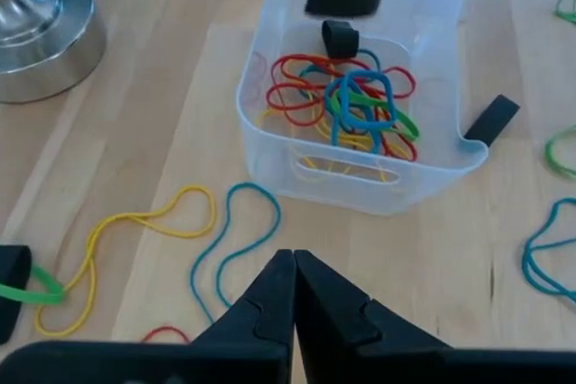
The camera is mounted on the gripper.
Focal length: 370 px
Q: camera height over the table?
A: 0.242 m.
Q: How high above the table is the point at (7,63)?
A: 0.032 m.
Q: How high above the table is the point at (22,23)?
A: 0.043 m.
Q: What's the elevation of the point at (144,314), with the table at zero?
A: 0.000 m.
